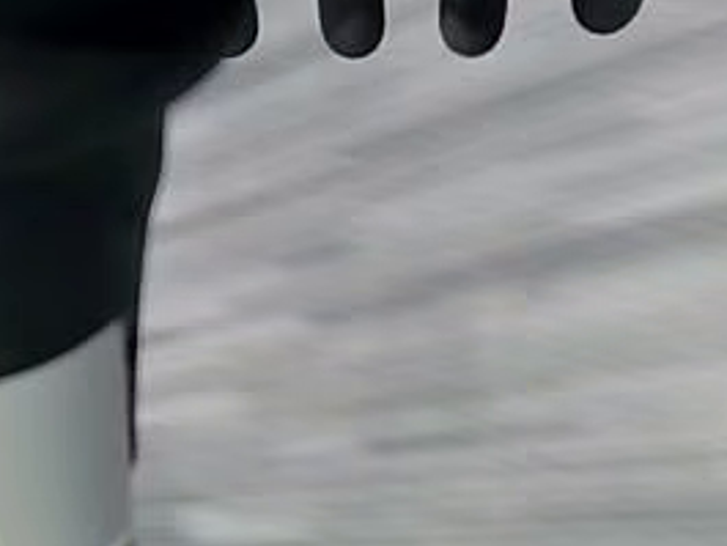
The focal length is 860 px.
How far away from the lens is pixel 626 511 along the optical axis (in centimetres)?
62.4

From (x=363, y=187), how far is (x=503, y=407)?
21.4 centimetres

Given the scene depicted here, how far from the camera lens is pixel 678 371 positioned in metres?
0.609

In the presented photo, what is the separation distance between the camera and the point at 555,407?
650mm

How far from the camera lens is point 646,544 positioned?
618 mm

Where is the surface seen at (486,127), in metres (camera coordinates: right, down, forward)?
(0.097, -0.115, 0.677)

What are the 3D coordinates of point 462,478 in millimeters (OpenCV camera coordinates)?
(75, 157, 683)

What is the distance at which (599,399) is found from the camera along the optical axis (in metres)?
0.633

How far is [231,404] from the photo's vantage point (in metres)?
0.798

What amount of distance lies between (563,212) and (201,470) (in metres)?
0.412

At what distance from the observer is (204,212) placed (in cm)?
82.3

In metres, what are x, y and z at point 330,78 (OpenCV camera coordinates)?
(-0.029, -0.174, 0.753)

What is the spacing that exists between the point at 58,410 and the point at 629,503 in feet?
2.021

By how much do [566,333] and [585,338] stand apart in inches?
0.55

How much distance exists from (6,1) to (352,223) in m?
0.695

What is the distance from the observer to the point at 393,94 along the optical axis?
2.366 feet

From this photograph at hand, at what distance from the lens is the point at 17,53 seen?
0.148ft

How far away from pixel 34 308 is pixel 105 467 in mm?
17
